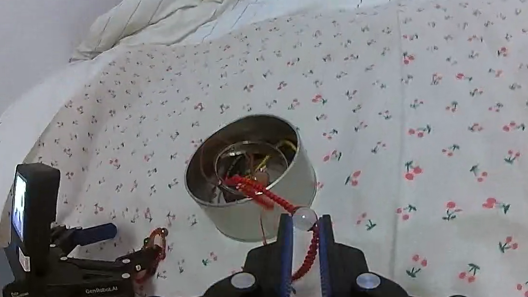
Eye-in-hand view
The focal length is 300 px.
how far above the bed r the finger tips 6.0 cm
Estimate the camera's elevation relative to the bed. 16.9 cm
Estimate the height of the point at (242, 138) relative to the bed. 2.7 cm
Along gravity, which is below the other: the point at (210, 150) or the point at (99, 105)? the point at (210, 150)
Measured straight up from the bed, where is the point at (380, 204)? 0.0 cm
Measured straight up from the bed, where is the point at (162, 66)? 4.4 cm
